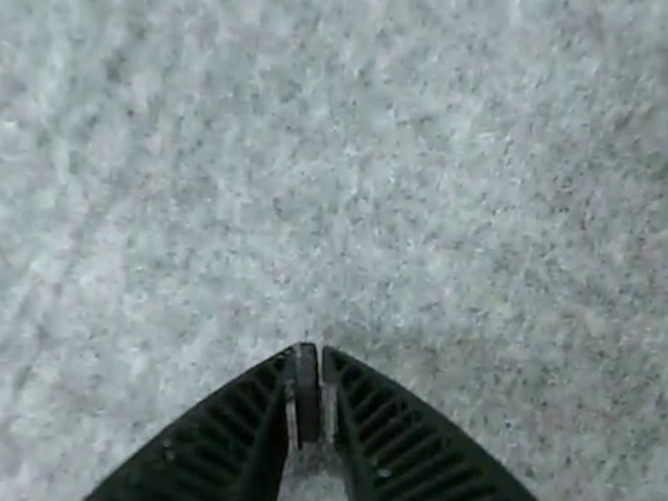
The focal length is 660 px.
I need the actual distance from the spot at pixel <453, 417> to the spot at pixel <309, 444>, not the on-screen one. Roughly 1 inch.
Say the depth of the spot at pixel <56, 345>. About 5 inches.
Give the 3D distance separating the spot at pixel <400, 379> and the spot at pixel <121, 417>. I get 2 inches.
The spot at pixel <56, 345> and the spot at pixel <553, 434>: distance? Straight line: 4 inches.
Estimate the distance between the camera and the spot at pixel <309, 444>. Roughly 5 inches from the viewpoint.
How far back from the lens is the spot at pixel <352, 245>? Close to 5 inches.
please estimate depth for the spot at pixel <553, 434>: Looks like 5 inches.
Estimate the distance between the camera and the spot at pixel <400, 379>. Around 5 inches.
